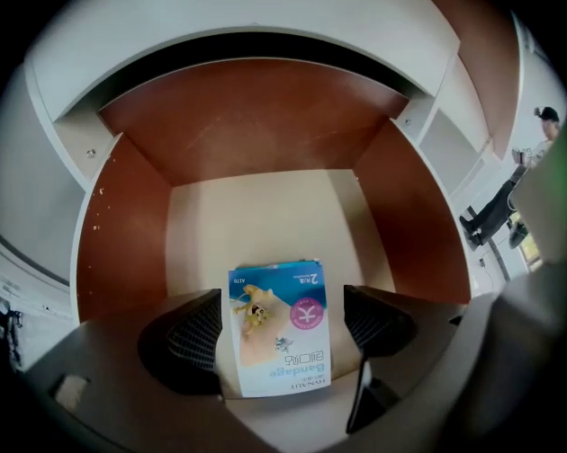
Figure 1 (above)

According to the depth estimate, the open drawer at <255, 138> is 13 cm from the camera.
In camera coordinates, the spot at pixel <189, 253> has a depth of 15 cm.
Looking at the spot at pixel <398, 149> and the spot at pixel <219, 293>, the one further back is the spot at pixel <398, 149>.
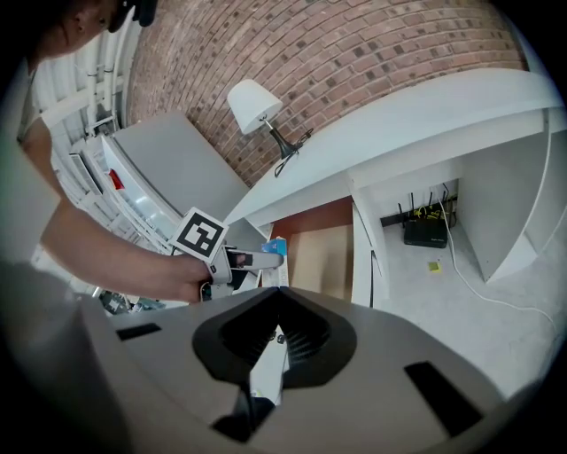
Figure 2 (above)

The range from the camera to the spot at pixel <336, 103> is 48 cm.
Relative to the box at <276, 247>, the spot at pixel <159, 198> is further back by 25 cm.
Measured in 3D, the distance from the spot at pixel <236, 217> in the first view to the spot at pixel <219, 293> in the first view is 11 cm.
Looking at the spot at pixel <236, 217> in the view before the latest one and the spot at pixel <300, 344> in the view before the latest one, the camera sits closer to the spot at pixel <300, 344> in the view before the latest one.
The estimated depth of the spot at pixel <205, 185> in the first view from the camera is 18 cm.
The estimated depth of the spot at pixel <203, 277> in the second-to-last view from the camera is 14 cm.
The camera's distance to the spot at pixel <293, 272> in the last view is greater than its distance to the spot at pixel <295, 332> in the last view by 36 cm.
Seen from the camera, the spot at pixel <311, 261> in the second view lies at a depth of 42 cm.
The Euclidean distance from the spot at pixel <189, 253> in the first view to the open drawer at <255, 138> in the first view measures 16 cm.
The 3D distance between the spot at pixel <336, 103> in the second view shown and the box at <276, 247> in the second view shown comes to 72 cm.
